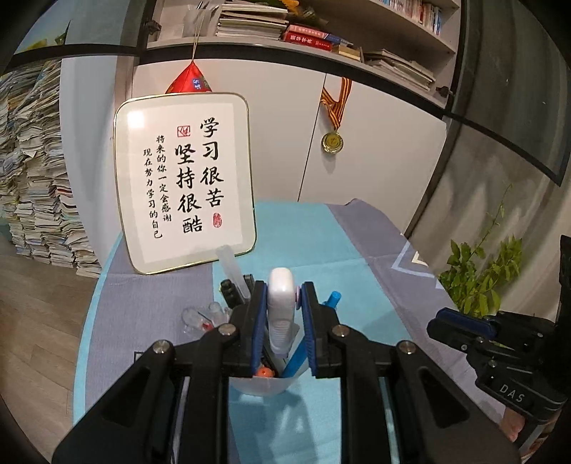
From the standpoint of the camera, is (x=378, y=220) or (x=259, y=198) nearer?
(x=378, y=220)

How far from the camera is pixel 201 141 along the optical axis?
261 mm

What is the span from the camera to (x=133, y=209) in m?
0.23

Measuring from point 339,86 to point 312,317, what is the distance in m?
0.62

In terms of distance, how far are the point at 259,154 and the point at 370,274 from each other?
0.44 meters

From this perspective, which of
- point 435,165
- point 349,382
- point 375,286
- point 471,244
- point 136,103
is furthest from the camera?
point 435,165

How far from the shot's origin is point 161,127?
0.23m

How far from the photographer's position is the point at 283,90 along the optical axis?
1.591 feet

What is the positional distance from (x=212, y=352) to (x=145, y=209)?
25.0 centimetres

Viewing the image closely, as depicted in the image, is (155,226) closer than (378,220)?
Yes

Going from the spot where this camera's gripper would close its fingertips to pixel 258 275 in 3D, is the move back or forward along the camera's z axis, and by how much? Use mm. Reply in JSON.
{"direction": "forward", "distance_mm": 175}

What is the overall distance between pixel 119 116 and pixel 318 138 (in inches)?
20.42

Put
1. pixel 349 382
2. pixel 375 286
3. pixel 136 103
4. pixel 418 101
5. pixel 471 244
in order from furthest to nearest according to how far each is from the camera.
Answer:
pixel 471 244, pixel 418 101, pixel 375 286, pixel 136 103, pixel 349 382

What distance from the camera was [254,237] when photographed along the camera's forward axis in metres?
0.34

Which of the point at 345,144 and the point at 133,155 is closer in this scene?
the point at 133,155

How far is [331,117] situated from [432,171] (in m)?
0.52

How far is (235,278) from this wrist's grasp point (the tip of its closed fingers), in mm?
35

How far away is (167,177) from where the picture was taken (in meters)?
0.25

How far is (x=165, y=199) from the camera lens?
255 mm

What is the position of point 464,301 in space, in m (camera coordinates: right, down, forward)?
(0.560, 0.214, 0.494)

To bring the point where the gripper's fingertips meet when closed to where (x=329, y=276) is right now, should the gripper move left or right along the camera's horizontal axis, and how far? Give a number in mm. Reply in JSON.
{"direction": "right", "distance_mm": 66}

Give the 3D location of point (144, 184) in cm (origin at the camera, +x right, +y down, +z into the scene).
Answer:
(-18.4, -6.3, 23.6)

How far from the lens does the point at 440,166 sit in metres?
0.71

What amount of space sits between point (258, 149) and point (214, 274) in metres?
0.41

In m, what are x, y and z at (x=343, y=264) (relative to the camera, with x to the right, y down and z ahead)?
(0.094, 0.052, 0.354)

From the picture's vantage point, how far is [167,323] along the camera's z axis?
216 millimetres

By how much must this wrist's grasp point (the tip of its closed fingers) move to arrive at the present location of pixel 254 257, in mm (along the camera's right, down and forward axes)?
(-50, 3, 201)
